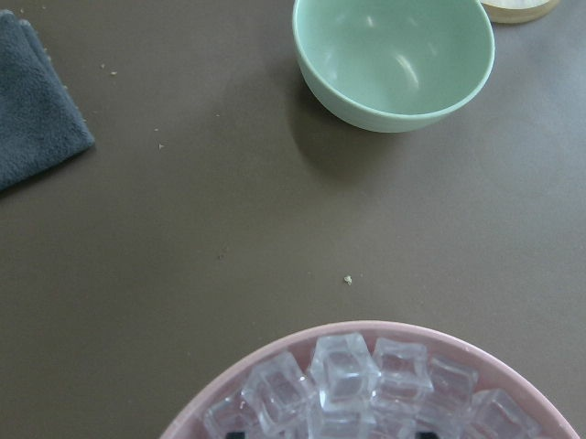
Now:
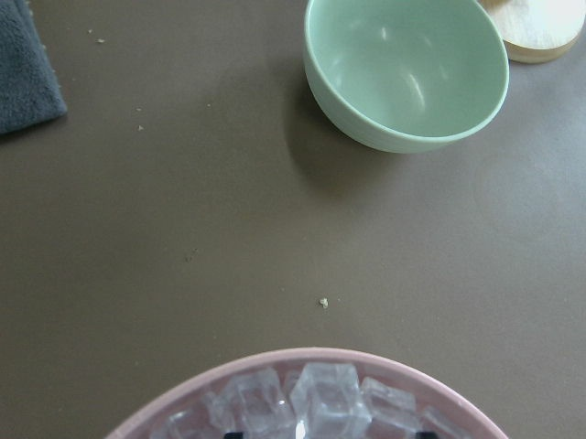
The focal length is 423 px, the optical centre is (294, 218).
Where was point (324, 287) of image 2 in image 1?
[347, 266]
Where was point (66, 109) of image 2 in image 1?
[93, 140]
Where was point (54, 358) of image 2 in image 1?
[118, 359]
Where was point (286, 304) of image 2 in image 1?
[313, 285]
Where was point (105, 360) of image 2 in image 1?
[162, 355]
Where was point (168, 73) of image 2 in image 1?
[178, 92]
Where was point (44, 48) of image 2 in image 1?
[66, 88]
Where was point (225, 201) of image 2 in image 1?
[246, 201]
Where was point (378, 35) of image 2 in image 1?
[365, 23]
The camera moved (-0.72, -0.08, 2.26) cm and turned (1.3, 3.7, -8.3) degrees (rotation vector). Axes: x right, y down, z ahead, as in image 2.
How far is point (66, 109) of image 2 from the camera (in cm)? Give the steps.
Match in image 1: (93, 140)
Lens distortion: small
Without the rotation = (93, 140) rotated by (-1.3, -3.7, 8.3) degrees = (73, 117)
Parallax in y = 117 - 109 = 8 px, too small to triangulate
Depth by eye ≈ 25.8 cm
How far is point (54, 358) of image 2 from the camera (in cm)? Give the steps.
Match in image 1: (118, 359)
Lens distortion: small
Without the rotation = (118, 359) rotated by (-1.3, -3.7, 8.3) degrees = (63, 344)
Parallax in y = 344 - 358 = -14 px
Pixels from centre = 344 - 218 = 126 px
Depth = (focal length * move down - pixels from centre * move ahead) / parallax = (423 * (-0.08) - 126 * 2.26) / (-14) = (-33.84 - 284.76) / (-14) = -318.6 / (-14) = 22.8 cm
